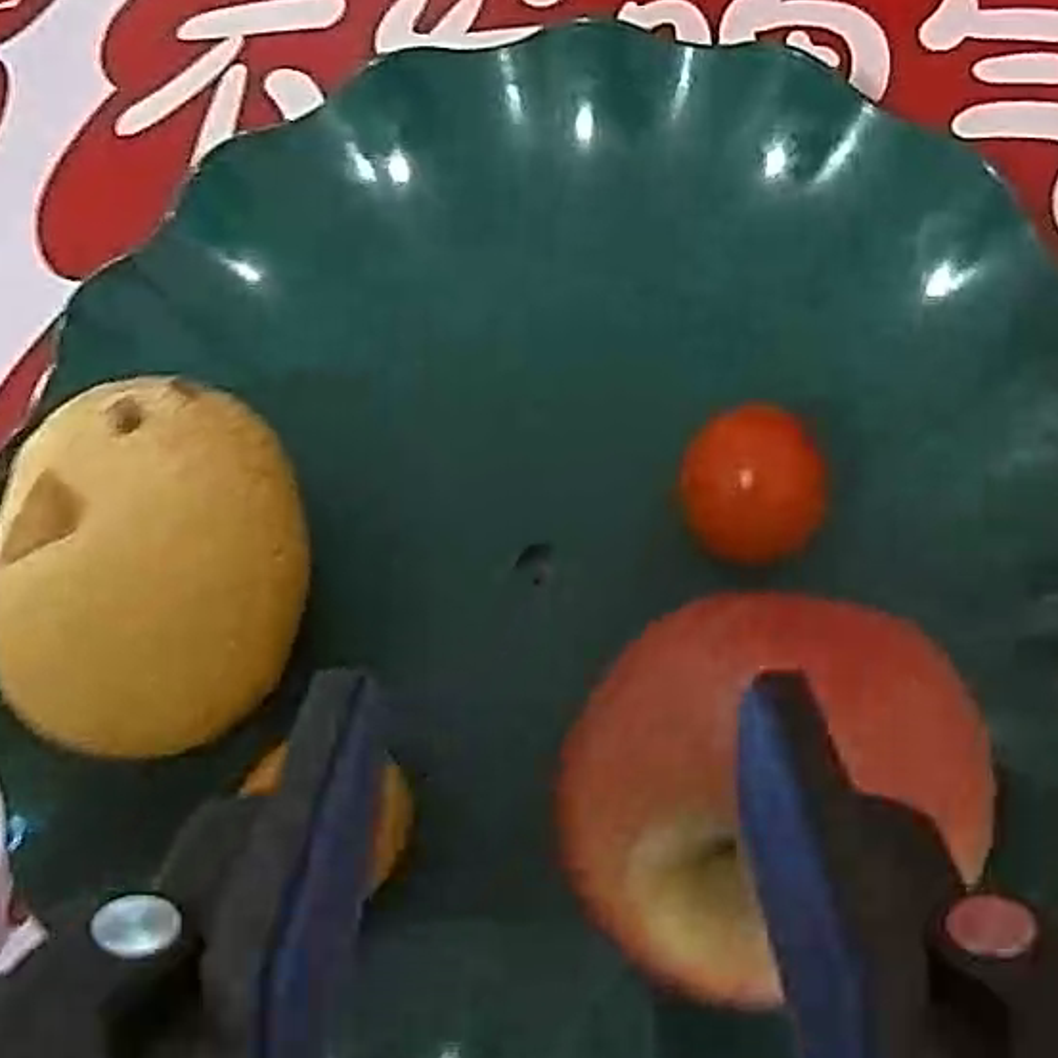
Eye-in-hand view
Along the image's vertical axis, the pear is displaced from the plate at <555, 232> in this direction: down.
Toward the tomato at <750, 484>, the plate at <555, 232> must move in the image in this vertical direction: down.
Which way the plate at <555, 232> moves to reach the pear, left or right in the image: left.
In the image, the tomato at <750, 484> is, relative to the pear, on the right.
